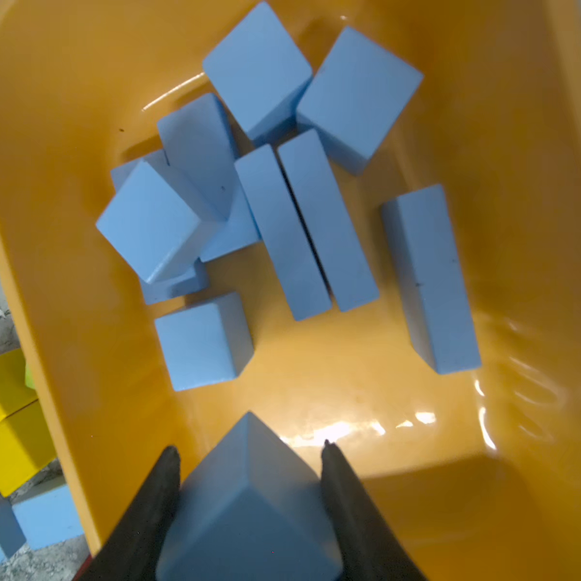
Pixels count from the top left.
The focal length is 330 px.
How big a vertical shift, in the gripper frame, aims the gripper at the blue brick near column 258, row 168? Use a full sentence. In the wrist view, the vertical jog that puts the tool tip in line with the blue brick near column 258, row 168 is 6.9 cm up.
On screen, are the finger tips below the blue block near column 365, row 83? Yes.
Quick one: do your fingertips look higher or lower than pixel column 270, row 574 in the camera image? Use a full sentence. In the camera image, the fingertips appear higher than pixel column 270, row 574.
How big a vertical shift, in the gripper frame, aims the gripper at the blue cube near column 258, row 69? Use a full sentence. In the wrist view, the vertical jog that puts the tool tip in line with the blue cube near column 258, row 69 is 9.9 cm up.
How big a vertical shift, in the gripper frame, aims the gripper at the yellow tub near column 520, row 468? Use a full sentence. In the wrist view, the vertical jog that puts the tool tip in line with the yellow tub is 3.6 cm down.
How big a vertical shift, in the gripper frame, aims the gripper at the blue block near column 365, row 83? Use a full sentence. In the wrist view, the vertical jog that puts the tool tip in line with the blue block near column 365, row 83 is 9.5 cm up.
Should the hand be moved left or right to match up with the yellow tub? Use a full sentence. With the gripper as reference, the yellow tub sits to the right.
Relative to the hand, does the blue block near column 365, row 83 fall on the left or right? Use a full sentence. Relative to the gripper, the blue block near column 365, row 83 is on the right.
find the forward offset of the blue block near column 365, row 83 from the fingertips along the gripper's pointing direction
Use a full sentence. Moving straight along its axis, the tool tip reaches the level of the blue block near column 365, row 83 after 6.2 cm.
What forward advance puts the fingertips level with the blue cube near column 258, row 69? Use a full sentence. For the fingertips to be even with the blue cube near column 258, row 69, the arm must advance 7.1 cm.
